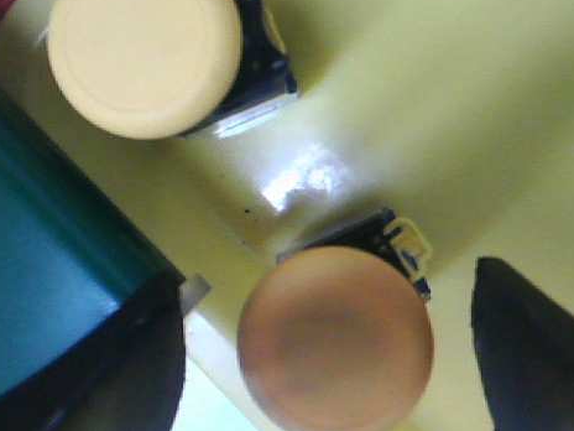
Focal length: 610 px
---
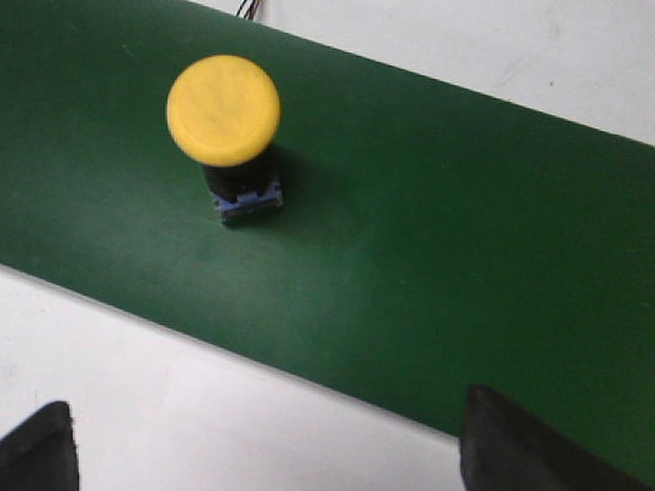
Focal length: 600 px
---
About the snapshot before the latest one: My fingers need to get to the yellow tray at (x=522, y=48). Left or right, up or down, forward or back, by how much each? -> 5.8 cm right, 3.3 cm up and 8.8 cm forward to get there.
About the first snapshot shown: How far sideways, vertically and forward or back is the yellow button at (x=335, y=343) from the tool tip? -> The yellow button at (x=335, y=343) is 0.0 cm left, 0.3 cm down and 0.6 cm back.
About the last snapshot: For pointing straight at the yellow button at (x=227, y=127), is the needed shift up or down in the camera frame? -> Up, in the image.
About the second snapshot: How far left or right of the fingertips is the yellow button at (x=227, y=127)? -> Maybe 1.5 cm left.
